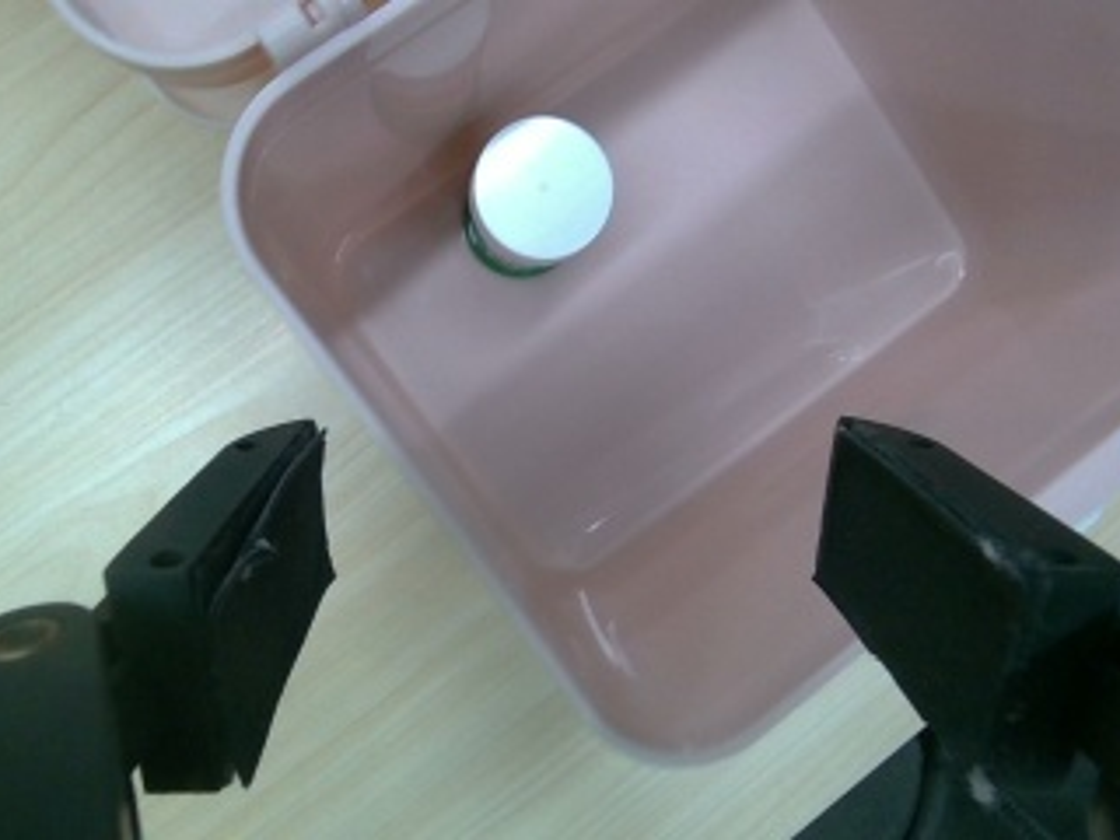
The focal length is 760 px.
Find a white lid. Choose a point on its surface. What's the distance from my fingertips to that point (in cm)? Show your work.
Where the fingertips would meet: pixel (565, 470), depth: about 11.4 cm
White lid: pixel (544, 176), depth: about 21.5 cm
Forward = object depth - fingertip depth = 21.5 - 11.4 = 10.1 cm
Right of the fingertips: about 0.3 cm
Down from the fingertips: about -7.6 cm
Straight-line distance = sqrt(forward^2 + right^2 + down^2) = sqrt(10.1^2 + 0.3^2 + (-7.6)^2) = 12.6 cm
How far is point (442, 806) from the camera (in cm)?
27.9
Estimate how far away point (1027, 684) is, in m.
0.069
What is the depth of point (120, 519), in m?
0.260
